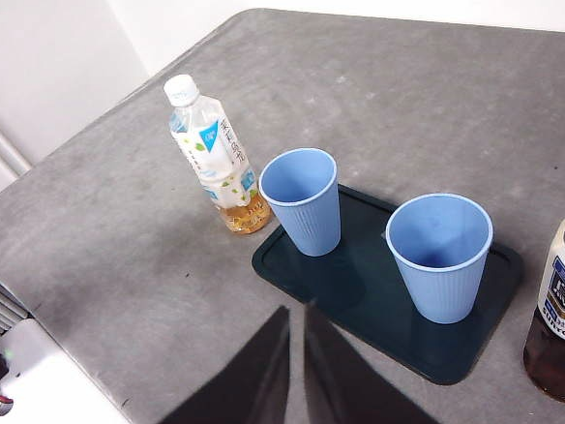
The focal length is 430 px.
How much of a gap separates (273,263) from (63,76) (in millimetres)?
1104

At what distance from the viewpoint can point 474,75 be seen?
637 millimetres

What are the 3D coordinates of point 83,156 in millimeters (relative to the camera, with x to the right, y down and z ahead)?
(-355, -99, 794)

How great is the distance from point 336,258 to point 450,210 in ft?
0.491

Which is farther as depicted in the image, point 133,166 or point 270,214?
point 133,166

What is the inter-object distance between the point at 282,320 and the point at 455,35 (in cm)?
74.0

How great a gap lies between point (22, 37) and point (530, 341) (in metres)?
1.356

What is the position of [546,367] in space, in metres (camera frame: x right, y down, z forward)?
(0.200, 0.118, 0.327)

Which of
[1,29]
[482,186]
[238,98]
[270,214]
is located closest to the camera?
[482,186]

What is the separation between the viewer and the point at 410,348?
1.314 feet

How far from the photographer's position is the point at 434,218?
1.293ft

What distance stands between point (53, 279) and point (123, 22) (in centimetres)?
103.7

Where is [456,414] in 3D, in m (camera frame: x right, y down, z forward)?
(0.144, 0.169, 0.359)

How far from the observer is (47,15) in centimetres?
120.6

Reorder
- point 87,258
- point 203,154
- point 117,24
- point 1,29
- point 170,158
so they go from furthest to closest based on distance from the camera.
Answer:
point 117,24
point 1,29
point 170,158
point 87,258
point 203,154

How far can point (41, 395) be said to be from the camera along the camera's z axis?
0.487 m

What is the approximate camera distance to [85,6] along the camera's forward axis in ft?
4.133

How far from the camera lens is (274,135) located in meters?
0.678

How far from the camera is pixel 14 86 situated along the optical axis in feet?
4.028

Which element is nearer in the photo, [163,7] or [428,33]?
[428,33]

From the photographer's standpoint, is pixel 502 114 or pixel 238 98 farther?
pixel 238 98

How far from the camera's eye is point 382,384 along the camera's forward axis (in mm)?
80

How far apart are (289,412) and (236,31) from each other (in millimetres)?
811
